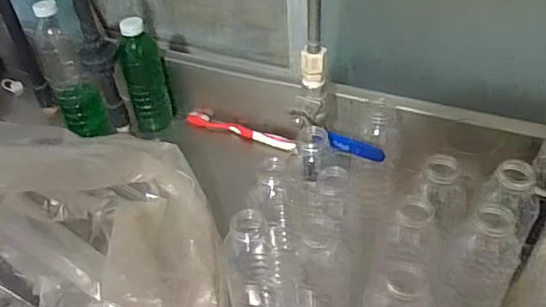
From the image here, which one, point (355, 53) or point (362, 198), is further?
point (355, 53)

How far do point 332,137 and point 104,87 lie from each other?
37.5 centimetres

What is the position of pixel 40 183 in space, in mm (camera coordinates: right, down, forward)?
(-261, 33, 589)

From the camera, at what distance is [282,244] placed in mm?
552

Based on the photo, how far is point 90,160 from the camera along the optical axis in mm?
609

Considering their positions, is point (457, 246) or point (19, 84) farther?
point (19, 84)

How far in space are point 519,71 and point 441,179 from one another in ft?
0.95

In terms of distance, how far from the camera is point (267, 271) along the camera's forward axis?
1.773ft

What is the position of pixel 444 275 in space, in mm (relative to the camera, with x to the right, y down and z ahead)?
(155, 110, 501)

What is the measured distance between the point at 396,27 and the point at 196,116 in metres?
0.32

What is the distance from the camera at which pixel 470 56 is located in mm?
709

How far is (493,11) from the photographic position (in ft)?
2.30

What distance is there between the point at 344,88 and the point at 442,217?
0.824 ft

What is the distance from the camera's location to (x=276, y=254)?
1.803 feet

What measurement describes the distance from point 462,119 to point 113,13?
2.079 ft

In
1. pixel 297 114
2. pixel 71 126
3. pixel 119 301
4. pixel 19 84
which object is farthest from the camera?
pixel 19 84

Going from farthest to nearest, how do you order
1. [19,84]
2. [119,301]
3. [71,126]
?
[19,84], [71,126], [119,301]

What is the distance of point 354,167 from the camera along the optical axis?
0.62 metres

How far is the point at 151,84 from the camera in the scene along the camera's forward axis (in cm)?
76.0

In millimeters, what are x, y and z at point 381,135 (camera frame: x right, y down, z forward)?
(112, -19, 564)

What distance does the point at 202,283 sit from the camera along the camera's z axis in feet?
1.90

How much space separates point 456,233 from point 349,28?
359 millimetres
